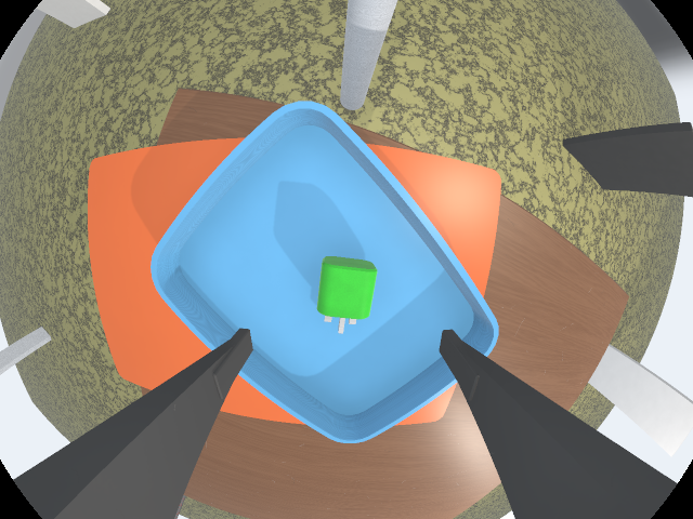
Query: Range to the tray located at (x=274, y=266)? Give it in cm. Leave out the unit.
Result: 21.4
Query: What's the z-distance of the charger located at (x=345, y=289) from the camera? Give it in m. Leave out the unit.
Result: 0.184
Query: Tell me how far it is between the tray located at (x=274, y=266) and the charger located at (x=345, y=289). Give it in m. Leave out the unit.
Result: 0.072
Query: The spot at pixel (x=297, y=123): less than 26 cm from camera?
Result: Yes.
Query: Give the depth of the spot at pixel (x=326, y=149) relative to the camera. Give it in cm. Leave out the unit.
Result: 19.5
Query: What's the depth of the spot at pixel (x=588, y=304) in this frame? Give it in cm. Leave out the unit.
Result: 25.5
